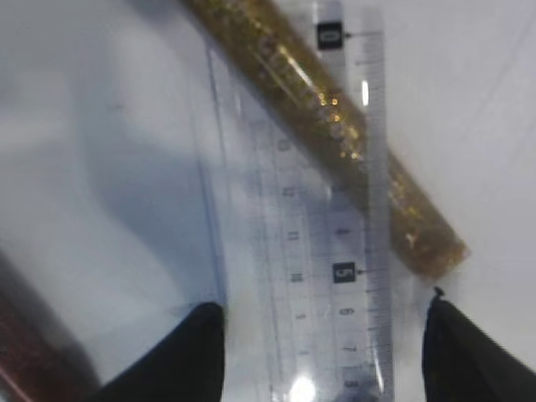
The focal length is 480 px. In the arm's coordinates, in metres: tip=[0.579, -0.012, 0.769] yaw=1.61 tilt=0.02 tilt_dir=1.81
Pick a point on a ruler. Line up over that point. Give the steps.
Ruler: at (320, 281)
Spot straight below the gripper: (324, 329)
Gap right in the picture ≈ 0.000 m
Gap up in the picture ≈ 0.014 m
Picture right, in the arm's axes = (cos(yaw), sin(yaw)) = (cos(1.61), sin(1.61)) = (-0.039, 0.999)
Picture up, in the arm's axes = (-sin(yaw), cos(yaw)) = (-0.999, -0.039)
Move = gap right × picture right + gap up × picture up = 0.000 × (-0.039, 0.999) + 0.014 × (-0.999, -0.039) = (-0.014, -0.001) m
New position = tip + move = (0.579, -0.012) + (-0.014, -0.001) = (0.565, -0.013) m
Distance to move = √((-0.014)² + (-0.001)²) = 0.014 m
Lined up to begin with (within 0.02 m)? 0.014 < 0.02, so yes
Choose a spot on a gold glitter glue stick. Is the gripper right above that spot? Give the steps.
Gold glitter glue stick: at (254, 34)
Spot straight below the gripper: (324, 329)
Gap right in the picture ≈ -0.013 m
Gap up in the picture ≈ 0.070 m
Picture right, in the arm's axes = (cos(yaw), sin(yaw)) = (cos(1.61), sin(1.61)) = (-0.039, 0.999)
Picture up, in the arm's axes = (-sin(yaw), cos(yaw)) = (-0.999, -0.039)
Move = gap right × picture right + gap up × picture up = -0.013 × (-0.039, 0.999) + 0.070 × (-0.999, -0.039) = (-0.069, -0.016) m
New position = tip + move = (0.579, -0.012) + (-0.069, -0.016) = (0.510, -0.028) m
Distance to move = √((-0.069)² + (-0.016)²) = 0.071 m
Lined up (within 0.02 m)? 0.071 ≥ 0.02, so no
